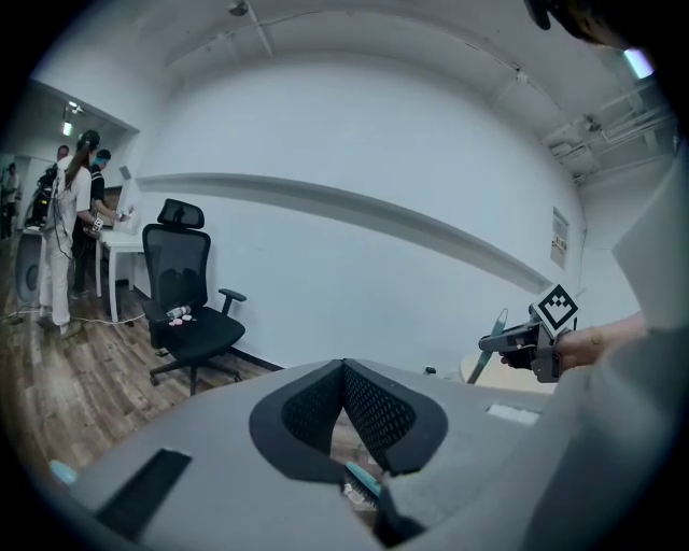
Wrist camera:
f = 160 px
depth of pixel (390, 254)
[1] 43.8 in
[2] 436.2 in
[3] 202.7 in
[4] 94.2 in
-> 1
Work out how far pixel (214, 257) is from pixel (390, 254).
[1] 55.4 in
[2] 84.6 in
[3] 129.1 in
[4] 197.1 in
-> 1
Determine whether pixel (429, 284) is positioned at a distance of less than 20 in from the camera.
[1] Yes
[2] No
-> 2
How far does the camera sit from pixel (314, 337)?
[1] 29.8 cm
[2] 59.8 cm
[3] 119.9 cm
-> 3
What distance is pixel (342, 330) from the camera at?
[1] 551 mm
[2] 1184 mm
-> 2
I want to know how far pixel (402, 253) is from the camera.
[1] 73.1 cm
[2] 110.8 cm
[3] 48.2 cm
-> 2
